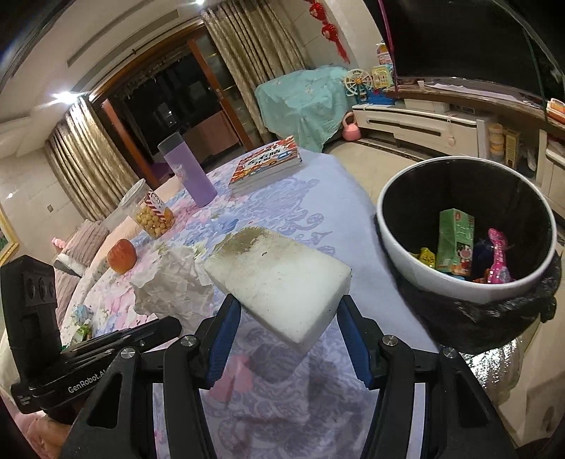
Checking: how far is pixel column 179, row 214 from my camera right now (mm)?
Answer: 562
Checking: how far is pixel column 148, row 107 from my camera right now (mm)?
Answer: 2498
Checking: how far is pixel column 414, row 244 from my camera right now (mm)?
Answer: 257
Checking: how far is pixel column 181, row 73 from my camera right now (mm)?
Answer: 2352
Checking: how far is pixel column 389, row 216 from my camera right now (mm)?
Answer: 209
